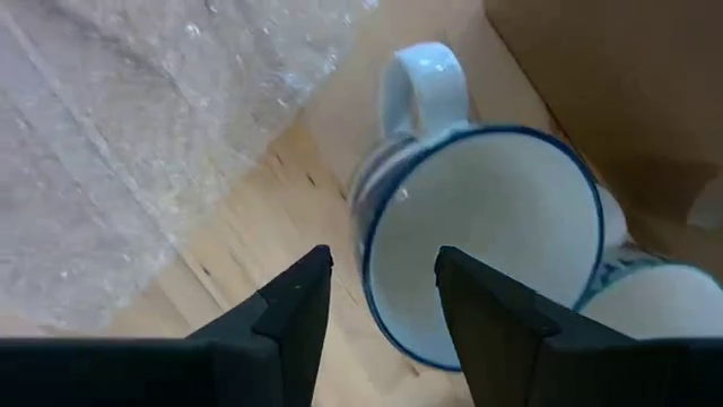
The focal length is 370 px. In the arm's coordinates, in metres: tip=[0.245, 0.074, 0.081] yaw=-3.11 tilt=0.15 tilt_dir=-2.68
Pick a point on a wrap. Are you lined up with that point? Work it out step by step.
Wrap: pixel (124, 135)
Where the gripper would land: (388, 255)
Error right in the image: about -0.116 m
Error up in the image: about 0.030 m
Image right, in the arm's axes = (cos(yaw), sin(yaw)) = (cos(-3.11), sin(-3.11)) = (-1.000, -0.032)
Image up, in the arm's axes = (-sin(yaw), cos(yaw)) = (0.032, -1.000)
Move = error right * image right + error up * image up = -0.116 * (-1.000, -0.032) + 0.030 * (0.032, -1.000) = (0.117, -0.026) m
Target = tip + move = (0.245, 0.074) + (0.117, -0.026) = (0.362, 0.048) m
Length of the move = sqrt(0.117^2 + (-0.026)^2) = 0.120 m
Lined up (within 0.02 m)? 0.120 >= 0.02, so no
